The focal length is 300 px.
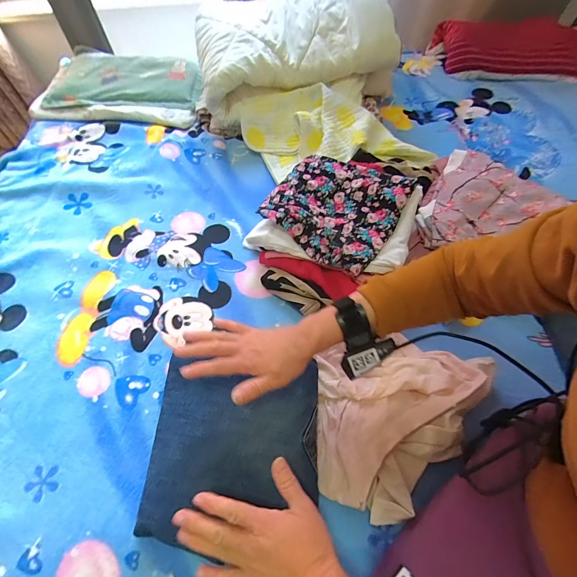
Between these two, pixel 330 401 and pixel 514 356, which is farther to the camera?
pixel 514 356

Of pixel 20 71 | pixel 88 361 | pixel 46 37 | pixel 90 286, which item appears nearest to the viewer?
pixel 88 361

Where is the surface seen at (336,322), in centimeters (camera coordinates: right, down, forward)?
(5.9, 4.2, 37.8)

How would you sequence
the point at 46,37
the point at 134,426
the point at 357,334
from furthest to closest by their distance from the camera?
the point at 46,37, the point at 134,426, the point at 357,334

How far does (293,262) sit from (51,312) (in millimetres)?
473

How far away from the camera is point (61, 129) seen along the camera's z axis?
0.87m

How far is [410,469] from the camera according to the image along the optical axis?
0.43 metres

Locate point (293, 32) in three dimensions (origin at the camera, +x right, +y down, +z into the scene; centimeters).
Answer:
(1.3, -64.9, 77.1)

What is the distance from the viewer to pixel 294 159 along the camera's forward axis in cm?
78.8

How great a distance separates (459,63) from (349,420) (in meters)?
1.22

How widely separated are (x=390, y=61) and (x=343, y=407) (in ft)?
2.85

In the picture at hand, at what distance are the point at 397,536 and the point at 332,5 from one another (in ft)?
3.65

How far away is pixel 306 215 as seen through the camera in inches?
21.88

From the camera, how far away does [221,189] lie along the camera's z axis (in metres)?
0.74

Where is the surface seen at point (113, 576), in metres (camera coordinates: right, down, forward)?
(-0.219, 0.359, 0.378)

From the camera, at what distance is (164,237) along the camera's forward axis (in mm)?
680

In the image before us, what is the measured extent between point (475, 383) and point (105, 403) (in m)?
0.58

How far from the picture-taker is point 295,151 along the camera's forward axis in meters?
0.79

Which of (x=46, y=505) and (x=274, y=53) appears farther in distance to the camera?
(x=274, y=53)

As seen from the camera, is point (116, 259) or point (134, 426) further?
point (116, 259)

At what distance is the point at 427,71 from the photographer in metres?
1.06

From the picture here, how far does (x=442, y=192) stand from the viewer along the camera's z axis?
636 millimetres

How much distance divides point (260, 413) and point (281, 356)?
0.384 feet
